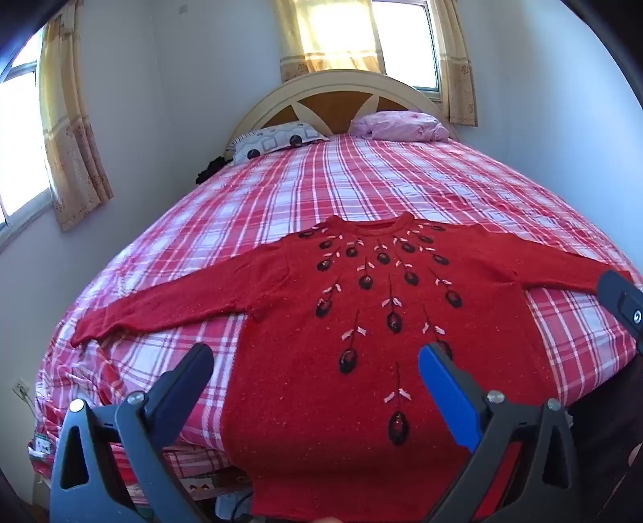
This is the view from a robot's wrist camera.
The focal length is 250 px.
Q: Pixel (123,336): less than 700 millimetres from camera?
(A) No
(B) Yes
A: (B)
Q: What depth would a depth sensor at the camera report for pixel (438,247)?
(A) 360 millimetres
(B) 167 millimetres
(C) 778 millimetres
(D) 1680 millimetres
A: (A)
Q: What's the camera's distance to pixel (221,280)?
(A) 377 millimetres
(B) 220 millimetres
A: (A)
Q: Please compare pixel (465,195) and pixel (279,121) and say which is nearer to the camera.
(A) pixel (279,121)
(B) pixel (465,195)
A: (B)
Q: farther from camera: pixel (236,223) or pixel (289,96)?
(A) pixel (236,223)
(B) pixel (289,96)
A: (B)
Q: Measure how far pixel (279,121) and pixel (289,96) are from each other.
(A) 689 millimetres
(B) 222 millimetres
(C) 1214 millimetres
(D) 391 millimetres
A: (B)
Q: How much is the distance from pixel (438,247) to pixel (221,280)?
(A) 771 millimetres
(B) 355 millimetres
A: (B)
